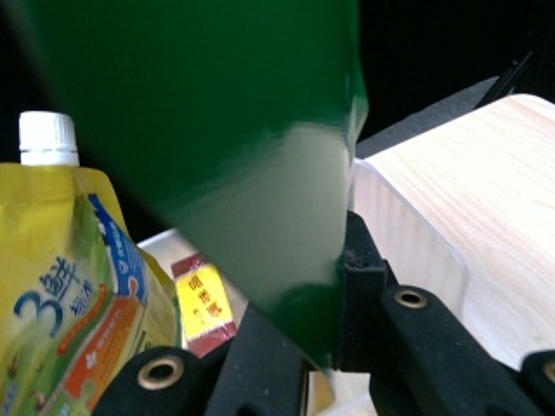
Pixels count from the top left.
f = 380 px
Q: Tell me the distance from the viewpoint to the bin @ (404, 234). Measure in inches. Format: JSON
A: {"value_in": 9.9}
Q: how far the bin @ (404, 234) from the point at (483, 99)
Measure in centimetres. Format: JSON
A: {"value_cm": 117.9}
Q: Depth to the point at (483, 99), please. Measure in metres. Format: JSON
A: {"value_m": 1.207}
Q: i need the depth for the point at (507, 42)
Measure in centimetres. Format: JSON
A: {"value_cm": 109.9}
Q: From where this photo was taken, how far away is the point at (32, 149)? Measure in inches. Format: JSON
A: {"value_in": 5.8}
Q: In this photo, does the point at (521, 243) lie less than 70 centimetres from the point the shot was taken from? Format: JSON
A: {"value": true}
